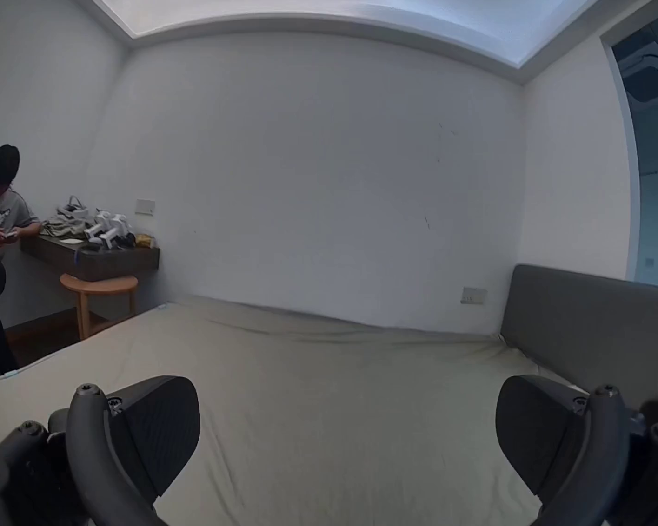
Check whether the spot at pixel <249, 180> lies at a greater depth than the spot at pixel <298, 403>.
yes

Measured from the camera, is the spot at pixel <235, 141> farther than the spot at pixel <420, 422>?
yes

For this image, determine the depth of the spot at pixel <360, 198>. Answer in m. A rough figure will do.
1.4 meters

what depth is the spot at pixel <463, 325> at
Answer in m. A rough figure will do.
1.5 meters

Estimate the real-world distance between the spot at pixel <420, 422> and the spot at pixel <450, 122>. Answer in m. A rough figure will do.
1.6 meters

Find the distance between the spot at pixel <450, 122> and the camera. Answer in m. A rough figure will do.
1.3 meters

